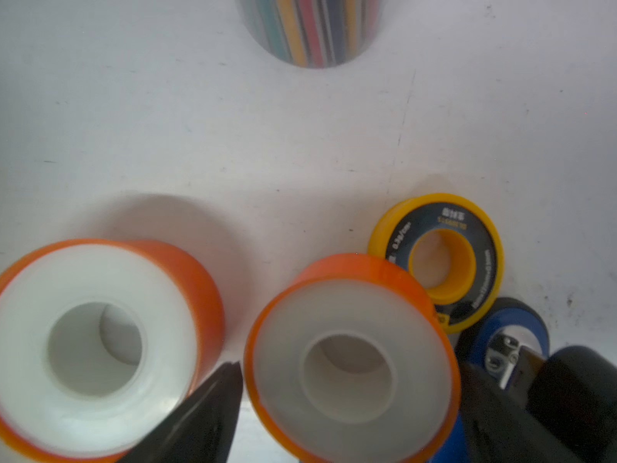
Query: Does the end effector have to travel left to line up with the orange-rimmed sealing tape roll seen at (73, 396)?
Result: Yes
